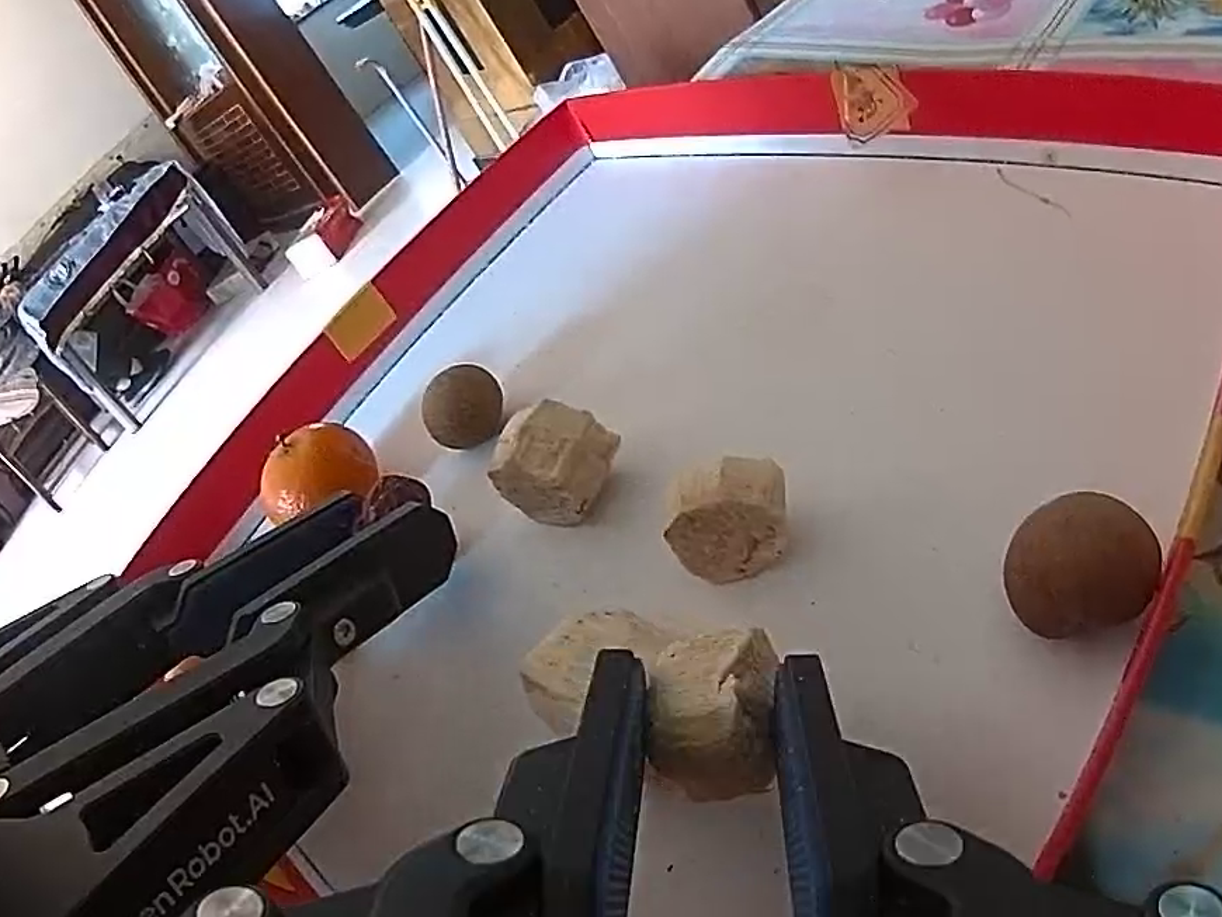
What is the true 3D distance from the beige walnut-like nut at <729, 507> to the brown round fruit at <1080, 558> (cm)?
Straight line: 6.3cm.

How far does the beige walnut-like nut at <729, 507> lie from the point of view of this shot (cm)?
It's roughly 15.7cm from the lens.

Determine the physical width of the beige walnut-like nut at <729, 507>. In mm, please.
Roughly 22mm.

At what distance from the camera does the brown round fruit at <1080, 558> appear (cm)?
That's 12.4cm.

